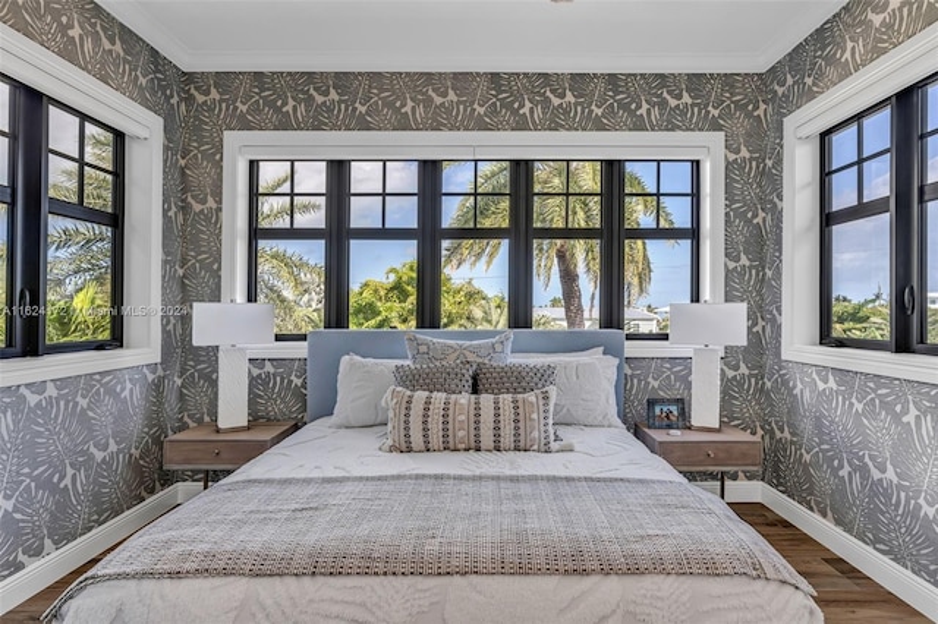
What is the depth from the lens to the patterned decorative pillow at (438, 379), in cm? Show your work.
Edge pixels: (393, 377), (472, 377)
Physical size across the view ~ 37.9 cm
Size in the image = 472 - 393 = 79 px
Focal length ~ 570 px
Distance = focal length * physical size / size in the image = 570 * 37.9 / 79 = 273.5 cm
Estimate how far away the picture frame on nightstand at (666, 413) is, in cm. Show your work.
Edge pixels: (646, 413), (685, 413)
Physical size across the view ~ 22.8 cm
Size in the image = 685 - 646 = 39 px
Distance = focal length * physical size / size in the image = 570 * 22.8 / 39 = 333.2 cm
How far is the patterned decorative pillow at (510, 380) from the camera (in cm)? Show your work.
Edge pixels: (475, 379), (555, 377)
Physical size across the view ~ 38.9 cm
Size in the image = sqrt((555 - 475)**2 + (379 - 377)**2) = 80 px
Distance = focal length * physical size / size in the image = 570 * 38.9 / 80 = 277.2 cm
